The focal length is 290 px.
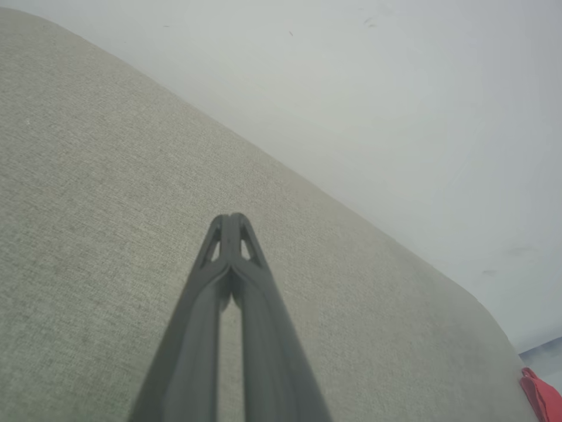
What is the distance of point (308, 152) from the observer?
0.67 meters

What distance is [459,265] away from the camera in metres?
0.88

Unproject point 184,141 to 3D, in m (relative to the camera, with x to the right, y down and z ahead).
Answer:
(-0.113, -0.082, 0.326)

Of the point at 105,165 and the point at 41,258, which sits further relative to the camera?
the point at 105,165

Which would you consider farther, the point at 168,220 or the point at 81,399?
the point at 168,220

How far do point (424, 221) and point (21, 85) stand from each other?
0.84 meters

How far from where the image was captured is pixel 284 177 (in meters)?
0.44

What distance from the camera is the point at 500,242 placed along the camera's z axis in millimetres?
832

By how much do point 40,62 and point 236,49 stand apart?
363 millimetres

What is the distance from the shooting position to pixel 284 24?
52.4 cm

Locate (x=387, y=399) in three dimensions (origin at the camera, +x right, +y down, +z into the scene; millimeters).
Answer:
(94, 168, 268)

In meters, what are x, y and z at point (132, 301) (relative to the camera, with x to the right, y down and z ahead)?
(-0.096, 0.059, 0.176)

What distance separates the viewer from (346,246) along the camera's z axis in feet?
1.32

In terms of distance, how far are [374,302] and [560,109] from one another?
62.7 centimetres

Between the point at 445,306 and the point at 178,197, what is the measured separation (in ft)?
1.49

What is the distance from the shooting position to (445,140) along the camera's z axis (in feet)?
2.17

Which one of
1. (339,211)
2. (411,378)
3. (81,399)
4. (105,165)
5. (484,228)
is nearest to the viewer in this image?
(81,399)

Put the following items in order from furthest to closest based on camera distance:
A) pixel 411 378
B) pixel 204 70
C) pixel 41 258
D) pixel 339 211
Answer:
pixel 204 70 → pixel 339 211 → pixel 411 378 → pixel 41 258

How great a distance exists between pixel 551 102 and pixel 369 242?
51.6cm

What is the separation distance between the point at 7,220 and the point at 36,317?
6.5 centimetres

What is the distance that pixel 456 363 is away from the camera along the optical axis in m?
0.39

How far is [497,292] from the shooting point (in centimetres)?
95.0

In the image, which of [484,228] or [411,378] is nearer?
[411,378]
